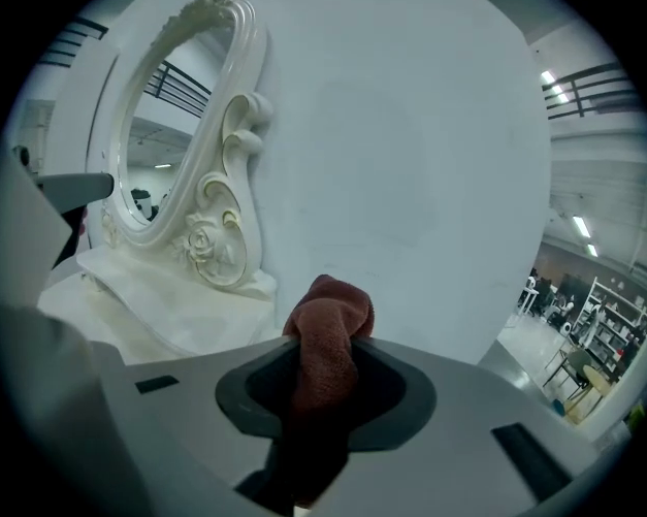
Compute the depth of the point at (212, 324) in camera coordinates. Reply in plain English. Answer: From the look of it, the point at (212, 324) is 193 millimeters from the camera.
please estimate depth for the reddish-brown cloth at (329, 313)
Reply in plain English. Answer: The camera sees the reddish-brown cloth at (329, 313) at a depth of 95 millimeters.
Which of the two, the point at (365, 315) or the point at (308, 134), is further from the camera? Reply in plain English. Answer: Of the pair the point at (365, 315) and the point at (308, 134), the one farther out is the point at (308, 134).
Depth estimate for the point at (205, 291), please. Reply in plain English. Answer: The camera is separated from the point at (205, 291) by 257 millimeters.
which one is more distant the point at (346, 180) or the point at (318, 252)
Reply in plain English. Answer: Out of the point at (346, 180) and the point at (318, 252), the one further from the camera is the point at (318, 252).
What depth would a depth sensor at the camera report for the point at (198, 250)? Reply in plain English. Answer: The camera sees the point at (198, 250) at a depth of 218 millimeters.
